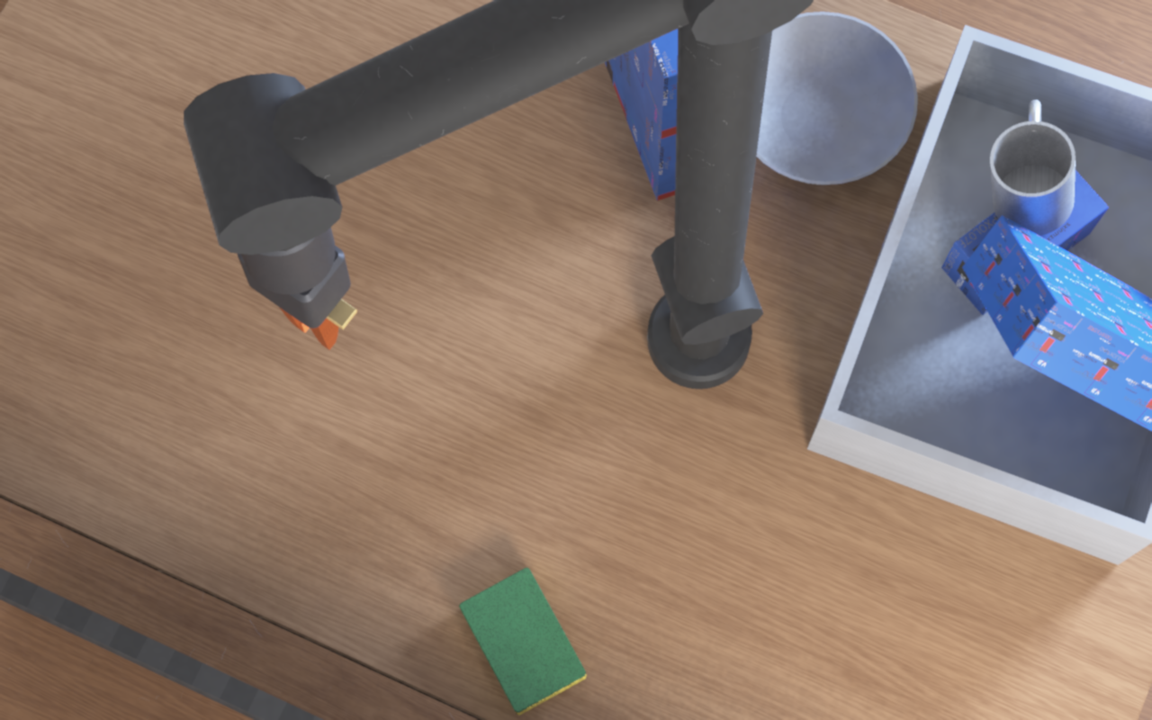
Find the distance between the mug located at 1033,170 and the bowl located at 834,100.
Somewhere around 0.22 metres.

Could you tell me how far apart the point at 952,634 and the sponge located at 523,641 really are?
Just about 0.39 metres.

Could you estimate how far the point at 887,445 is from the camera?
About 1.64 metres from the camera.

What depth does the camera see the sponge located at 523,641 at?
It's roughly 1.68 metres from the lens.

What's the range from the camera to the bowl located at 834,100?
1.85 metres.

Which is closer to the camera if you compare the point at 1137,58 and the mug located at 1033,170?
Closer: the mug located at 1033,170

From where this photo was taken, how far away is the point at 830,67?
Around 1.85 metres.

